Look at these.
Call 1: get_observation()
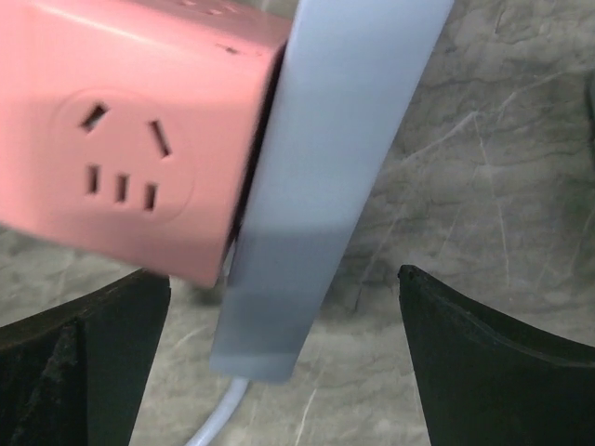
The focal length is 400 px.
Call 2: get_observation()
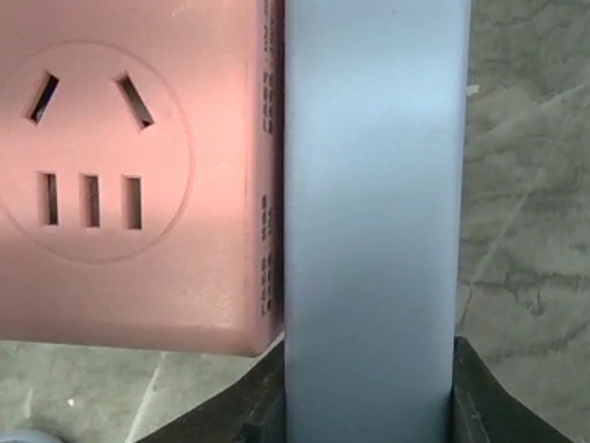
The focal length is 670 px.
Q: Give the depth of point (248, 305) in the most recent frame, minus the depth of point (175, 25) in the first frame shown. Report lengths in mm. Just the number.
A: 27
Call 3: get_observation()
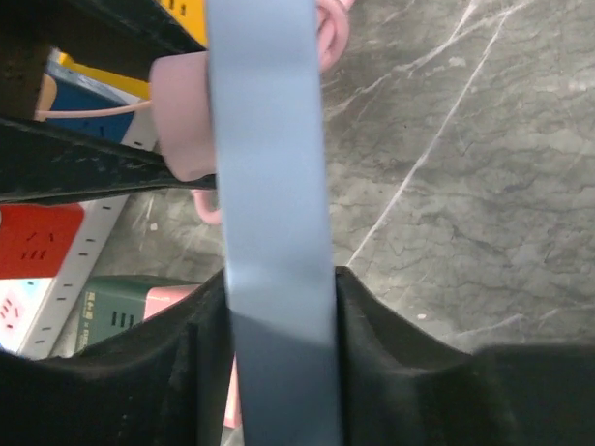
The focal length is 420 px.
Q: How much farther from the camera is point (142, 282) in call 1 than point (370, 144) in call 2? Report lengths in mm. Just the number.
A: 22
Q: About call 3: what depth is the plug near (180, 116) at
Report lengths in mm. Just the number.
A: 109
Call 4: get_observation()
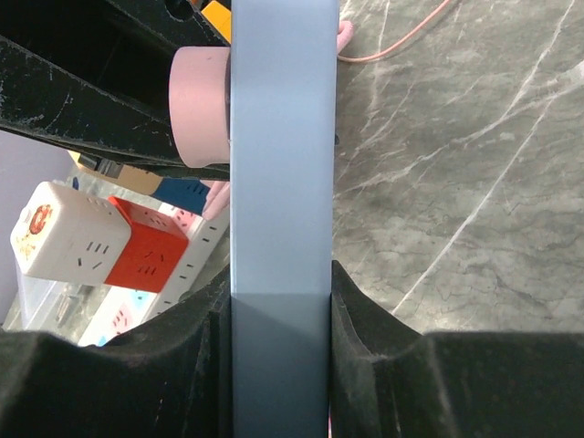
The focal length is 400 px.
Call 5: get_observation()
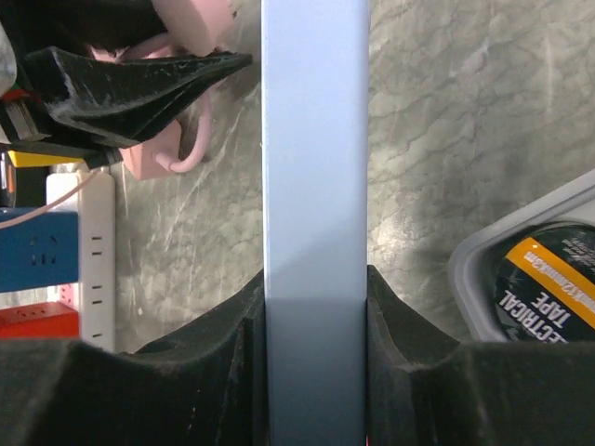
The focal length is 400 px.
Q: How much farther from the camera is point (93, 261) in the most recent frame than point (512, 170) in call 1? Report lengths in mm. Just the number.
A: 209
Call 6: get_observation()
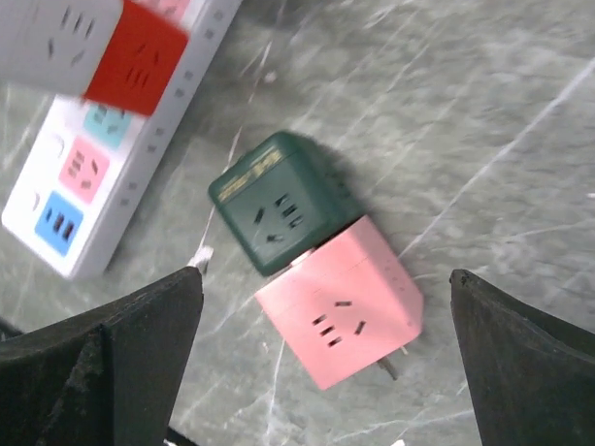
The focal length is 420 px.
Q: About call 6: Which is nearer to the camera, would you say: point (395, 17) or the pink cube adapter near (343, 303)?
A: pink cube adapter near (343, 303)
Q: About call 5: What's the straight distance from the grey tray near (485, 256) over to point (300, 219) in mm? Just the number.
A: 69
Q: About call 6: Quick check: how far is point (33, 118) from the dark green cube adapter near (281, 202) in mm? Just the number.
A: 260
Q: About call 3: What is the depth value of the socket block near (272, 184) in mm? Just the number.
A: 103
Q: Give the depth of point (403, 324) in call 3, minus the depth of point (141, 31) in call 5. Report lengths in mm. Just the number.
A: -113
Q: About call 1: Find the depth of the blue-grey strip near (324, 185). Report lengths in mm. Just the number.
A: 93
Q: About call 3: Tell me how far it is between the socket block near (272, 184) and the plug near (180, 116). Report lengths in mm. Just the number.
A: 31
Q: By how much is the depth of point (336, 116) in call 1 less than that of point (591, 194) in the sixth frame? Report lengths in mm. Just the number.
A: 122
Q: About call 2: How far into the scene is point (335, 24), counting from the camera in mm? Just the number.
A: 101
